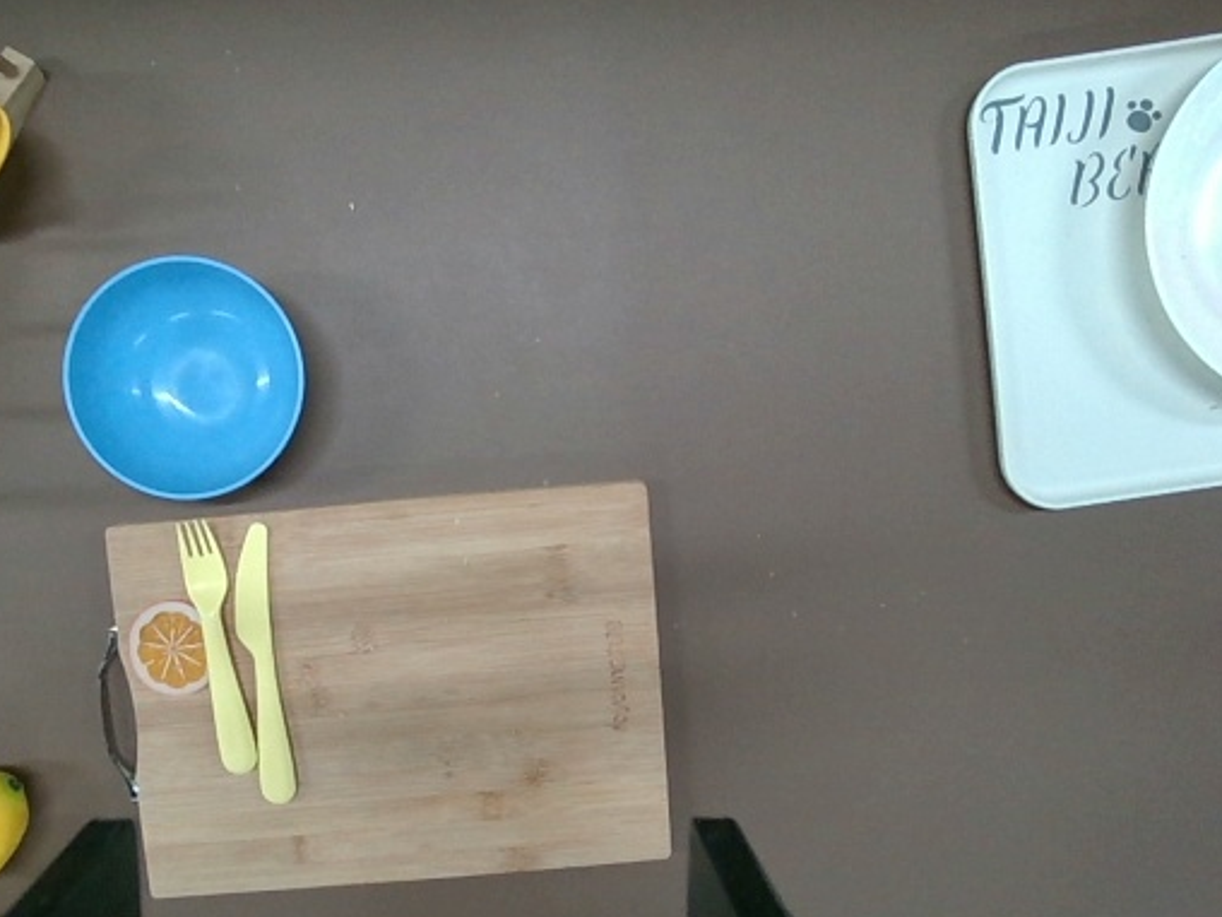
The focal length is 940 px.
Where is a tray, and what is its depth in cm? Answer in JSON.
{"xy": [1093, 357], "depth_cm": 56.5}
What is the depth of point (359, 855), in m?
0.578
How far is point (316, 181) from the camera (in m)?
0.558
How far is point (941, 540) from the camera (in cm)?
57.4
